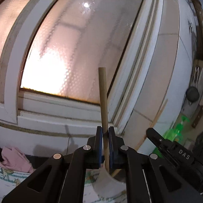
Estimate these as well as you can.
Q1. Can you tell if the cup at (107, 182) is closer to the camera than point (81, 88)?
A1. yes

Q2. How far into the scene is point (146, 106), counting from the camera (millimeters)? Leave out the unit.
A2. 284

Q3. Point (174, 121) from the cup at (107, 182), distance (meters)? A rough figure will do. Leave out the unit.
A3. 0.41

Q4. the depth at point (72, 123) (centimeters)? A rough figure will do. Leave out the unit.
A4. 27

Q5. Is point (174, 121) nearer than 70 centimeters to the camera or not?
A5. yes

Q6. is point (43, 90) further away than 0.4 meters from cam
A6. no

